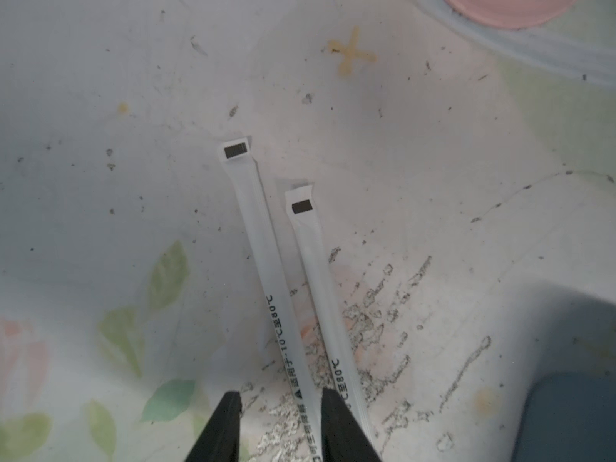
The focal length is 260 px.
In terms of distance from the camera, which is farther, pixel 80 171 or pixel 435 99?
pixel 435 99

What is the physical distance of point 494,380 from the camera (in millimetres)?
130

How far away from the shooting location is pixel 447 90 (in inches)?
5.44

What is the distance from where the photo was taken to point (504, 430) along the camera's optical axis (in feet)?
0.423

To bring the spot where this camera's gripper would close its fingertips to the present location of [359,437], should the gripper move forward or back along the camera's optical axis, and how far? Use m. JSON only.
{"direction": "back", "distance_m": 0.023}

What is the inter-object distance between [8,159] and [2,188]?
0.013m

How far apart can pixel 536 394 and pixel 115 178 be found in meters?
0.219

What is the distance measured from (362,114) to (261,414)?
0.140m

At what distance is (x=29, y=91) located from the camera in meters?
0.110

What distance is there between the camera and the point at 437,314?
0.421 ft

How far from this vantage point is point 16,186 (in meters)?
0.106

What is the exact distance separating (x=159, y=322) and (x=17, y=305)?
64 mm

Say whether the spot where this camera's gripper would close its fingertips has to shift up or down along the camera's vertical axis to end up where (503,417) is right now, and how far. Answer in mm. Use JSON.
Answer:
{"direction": "down", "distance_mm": 27}

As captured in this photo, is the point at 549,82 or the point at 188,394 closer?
the point at 188,394

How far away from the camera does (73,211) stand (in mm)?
108

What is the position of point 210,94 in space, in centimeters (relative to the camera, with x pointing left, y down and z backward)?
(4.7, -6.0, -12.2)

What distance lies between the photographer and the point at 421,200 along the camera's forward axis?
13.2 centimetres

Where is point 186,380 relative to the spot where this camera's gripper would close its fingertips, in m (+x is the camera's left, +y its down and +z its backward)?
(0.045, 0.008, -0.018)

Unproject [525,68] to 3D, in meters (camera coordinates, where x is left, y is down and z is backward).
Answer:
(-0.105, -0.074, -0.145)

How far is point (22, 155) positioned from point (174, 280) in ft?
0.290

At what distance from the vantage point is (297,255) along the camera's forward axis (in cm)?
12.1

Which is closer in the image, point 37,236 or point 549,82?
point 37,236

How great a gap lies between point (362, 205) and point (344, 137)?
0.104ft

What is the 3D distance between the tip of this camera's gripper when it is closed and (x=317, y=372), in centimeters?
3.1

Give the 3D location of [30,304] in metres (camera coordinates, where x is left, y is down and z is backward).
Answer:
(0.126, 0.031, -0.102)
